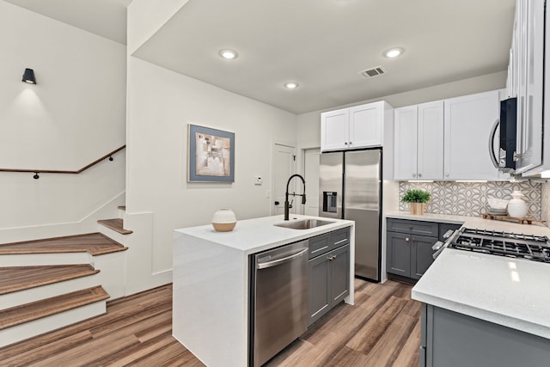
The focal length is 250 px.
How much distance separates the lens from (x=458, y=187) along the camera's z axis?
3479mm

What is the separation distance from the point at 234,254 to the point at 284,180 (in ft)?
11.4

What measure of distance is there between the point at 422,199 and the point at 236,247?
2932 millimetres

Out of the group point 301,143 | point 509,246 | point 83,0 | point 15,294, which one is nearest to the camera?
point 509,246

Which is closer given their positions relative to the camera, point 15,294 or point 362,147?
point 15,294

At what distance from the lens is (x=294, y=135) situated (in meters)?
5.28

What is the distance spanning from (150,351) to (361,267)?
8.85ft

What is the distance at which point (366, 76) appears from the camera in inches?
132

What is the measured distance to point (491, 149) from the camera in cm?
265

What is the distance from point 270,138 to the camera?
4711mm

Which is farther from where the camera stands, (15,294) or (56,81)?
(56,81)

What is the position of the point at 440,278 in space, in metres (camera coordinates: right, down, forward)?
(0.73, 0.42, 1.12)

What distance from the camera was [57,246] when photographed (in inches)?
113

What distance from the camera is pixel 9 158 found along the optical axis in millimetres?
2922

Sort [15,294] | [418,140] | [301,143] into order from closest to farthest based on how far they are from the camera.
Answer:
[15,294] → [418,140] → [301,143]

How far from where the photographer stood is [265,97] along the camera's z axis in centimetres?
432

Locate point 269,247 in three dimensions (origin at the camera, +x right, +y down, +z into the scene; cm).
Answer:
(-4, 44, 175)

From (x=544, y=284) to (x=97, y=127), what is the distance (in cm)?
459

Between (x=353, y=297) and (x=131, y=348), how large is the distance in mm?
2175

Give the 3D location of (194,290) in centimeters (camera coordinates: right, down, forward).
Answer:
(-61, 81, 192)

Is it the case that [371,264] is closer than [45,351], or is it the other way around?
[45,351]

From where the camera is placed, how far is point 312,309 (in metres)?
2.21

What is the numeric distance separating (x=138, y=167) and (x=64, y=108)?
1376 millimetres
